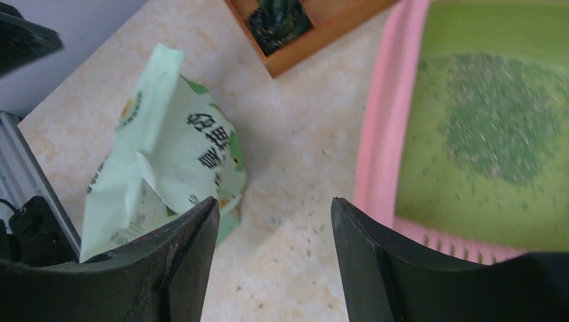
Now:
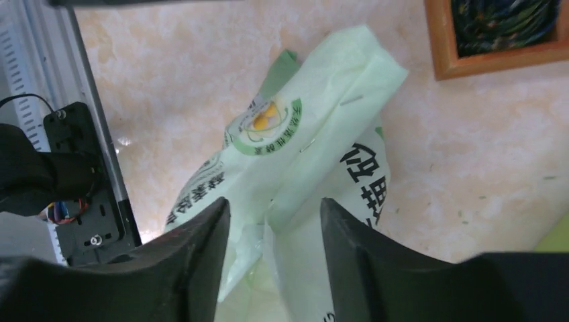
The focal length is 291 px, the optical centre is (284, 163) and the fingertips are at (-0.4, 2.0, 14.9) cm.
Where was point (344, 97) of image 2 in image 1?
[157, 76]
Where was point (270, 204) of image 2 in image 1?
[141, 142]
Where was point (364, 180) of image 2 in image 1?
[206, 130]
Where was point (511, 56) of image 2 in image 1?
[294, 44]
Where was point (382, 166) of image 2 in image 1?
[218, 121]
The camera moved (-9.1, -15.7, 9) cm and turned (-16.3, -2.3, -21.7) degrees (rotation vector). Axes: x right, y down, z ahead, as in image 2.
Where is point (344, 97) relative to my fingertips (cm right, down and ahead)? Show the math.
Match in image 1: (157, 76)
Lens distortion: small
Without the rotation = (157, 76) rotated by (16.3, 2.3, 21.7) degrees = (215, -69)
Disparity in y = -69 - 97 = -166 px
Pixels from centre = -69 - 163 = -232 px
Depth = (focal length * move down - pixels from centre * move ahead) / disparity = (291 * (-15.7) - (-232) * 9) / (-166) = (-4568.7 - (-2088)) / (-166) = -2480.7 / (-166) = 14.9 cm
Right of the camera = (x - centre x) * depth / focal length = (344 - 284) * 14.9 / 291 = 3.1 cm
Down from the camera = (y - centre y) * depth / focal length = (97 - 163) * 14.9 / 291 = -3.4 cm
Offset = (right, down, depth) - fingertips = (3.1, -3.4, 14.9) - (-0.4, 2.0, 14.9) = (3.5, -5.4, 0.0) cm
Is that point where the fingertips would close? no
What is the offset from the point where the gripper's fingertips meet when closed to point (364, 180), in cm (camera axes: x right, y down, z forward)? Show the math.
Match in image 1: (206, 130)
Lens distortion: small
Without the rotation = (206, 130) rotated by (16.3, 2.3, 21.7) degrees = (247, 16)
Disparity in y = 16 - 180 = -164 px
Pixels from centre = 16 - 163 = -147 px
Depth = (focal length * move down - pixels from centre * move ahead) / disparity = (291 * (-15.7) - (-147) * 9) / (-164) = (-4568.7 - (-1323)) / (-164) = -3245.7 / (-164) = 19.8 cm
Right of the camera = (x - centre x) * depth / focal length = (364 - 284) * 19.8 / 291 = 5.4 cm
Down from the camera = (y - centre y) * depth / focal length = (180 - 163) * 19.8 / 291 = 1.2 cm
Offset = (right, down, depth) - fingertips = (5.4, 1.2, 19.8) - (-0.4, 2.0, 14.9) = (5.8, -0.8, 4.9) cm
Is that point where the fingertips would close? no
